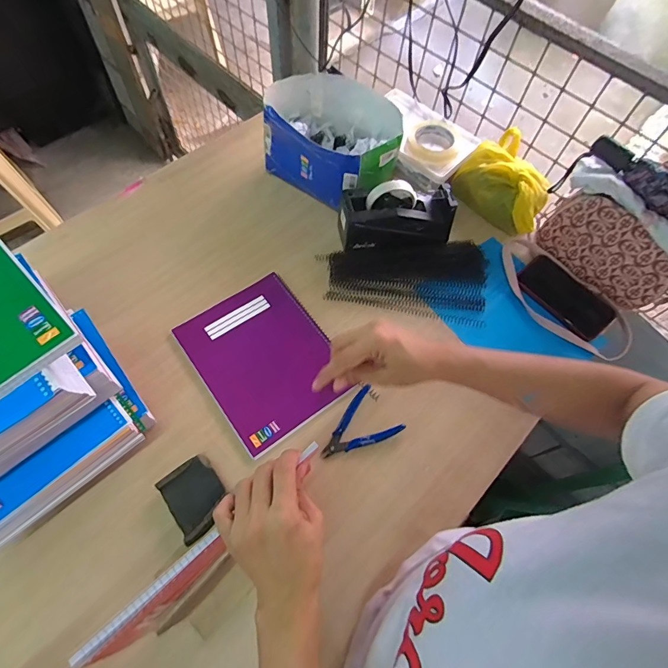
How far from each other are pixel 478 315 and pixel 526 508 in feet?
3.036

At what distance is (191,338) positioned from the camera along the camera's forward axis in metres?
0.697

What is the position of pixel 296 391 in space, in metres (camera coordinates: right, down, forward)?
(-0.061, 0.093, 0.662)

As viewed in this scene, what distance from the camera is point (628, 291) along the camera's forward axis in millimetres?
773

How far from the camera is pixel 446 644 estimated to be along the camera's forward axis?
0.772ft

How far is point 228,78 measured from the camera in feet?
4.636

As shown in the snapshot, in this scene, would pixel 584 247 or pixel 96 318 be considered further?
pixel 584 247

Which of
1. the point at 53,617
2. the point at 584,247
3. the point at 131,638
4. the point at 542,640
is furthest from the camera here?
the point at 584,247

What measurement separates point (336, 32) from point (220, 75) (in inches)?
22.98

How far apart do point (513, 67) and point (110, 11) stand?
1.877 metres

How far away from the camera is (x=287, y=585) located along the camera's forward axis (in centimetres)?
34.5

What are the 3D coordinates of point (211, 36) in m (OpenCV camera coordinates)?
(-0.408, -0.993, 1.364)

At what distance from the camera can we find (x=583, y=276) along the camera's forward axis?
2.681ft

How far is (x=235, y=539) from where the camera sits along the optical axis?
353mm

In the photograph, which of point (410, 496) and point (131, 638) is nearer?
point (131, 638)

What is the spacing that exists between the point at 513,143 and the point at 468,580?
0.881m

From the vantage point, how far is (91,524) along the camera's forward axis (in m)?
0.588

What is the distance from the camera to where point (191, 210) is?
2.812ft

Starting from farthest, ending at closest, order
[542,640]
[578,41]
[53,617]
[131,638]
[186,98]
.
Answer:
[186,98] > [578,41] > [53,617] > [131,638] > [542,640]

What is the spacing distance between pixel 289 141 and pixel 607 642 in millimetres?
805

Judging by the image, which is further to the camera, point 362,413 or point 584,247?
point 584,247

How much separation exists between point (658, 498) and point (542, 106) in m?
0.805

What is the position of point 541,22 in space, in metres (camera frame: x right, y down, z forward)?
(0.349, -0.523, 0.688)
